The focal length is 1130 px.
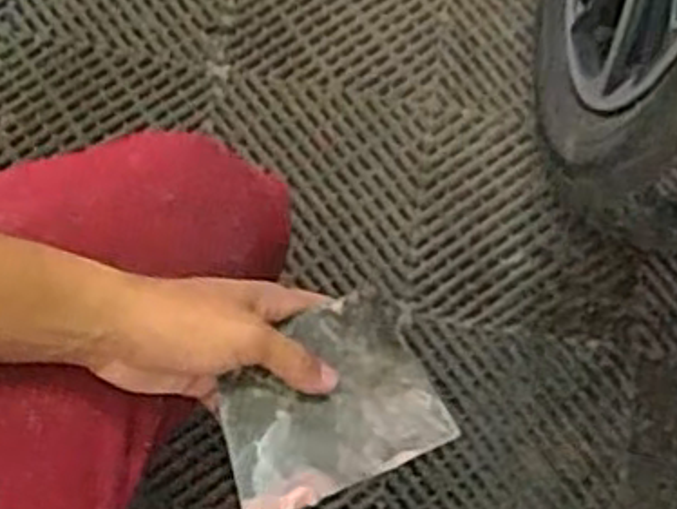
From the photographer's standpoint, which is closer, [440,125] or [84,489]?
[84,489]

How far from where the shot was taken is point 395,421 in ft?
2.126

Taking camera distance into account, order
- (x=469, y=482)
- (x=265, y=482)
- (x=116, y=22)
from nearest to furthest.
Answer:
(x=265, y=482) < (x=469, y=482) < (x=116, y=22)

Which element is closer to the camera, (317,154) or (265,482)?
(265,482)

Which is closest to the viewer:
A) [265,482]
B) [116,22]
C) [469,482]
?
[265,482]

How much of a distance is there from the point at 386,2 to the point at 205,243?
0.517m

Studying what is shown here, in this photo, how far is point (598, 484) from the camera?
985 millimetres

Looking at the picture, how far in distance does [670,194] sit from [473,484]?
0.330 metres

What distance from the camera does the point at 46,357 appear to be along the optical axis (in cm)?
58.0

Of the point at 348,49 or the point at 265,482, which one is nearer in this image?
the point at 265,482

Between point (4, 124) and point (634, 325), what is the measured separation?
59.3 centimetres

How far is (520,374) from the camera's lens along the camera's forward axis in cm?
100.6

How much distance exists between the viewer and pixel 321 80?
106.7 centimetres

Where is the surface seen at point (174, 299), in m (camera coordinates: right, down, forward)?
(-0.085, 0.023, 0.577)

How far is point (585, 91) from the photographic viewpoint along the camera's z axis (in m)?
0.909

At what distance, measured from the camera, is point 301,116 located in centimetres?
105.1

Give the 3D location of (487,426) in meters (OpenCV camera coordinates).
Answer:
(0.127, 0.148, 0.981)

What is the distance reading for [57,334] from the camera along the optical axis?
1.851 feet

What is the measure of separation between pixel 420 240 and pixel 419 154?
0.081 m

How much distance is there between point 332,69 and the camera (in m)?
1.073

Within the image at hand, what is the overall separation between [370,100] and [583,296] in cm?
26.3

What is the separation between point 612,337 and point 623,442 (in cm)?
9.3

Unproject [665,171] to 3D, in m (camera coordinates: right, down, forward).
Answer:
(0.202, -0.051, 0.739)
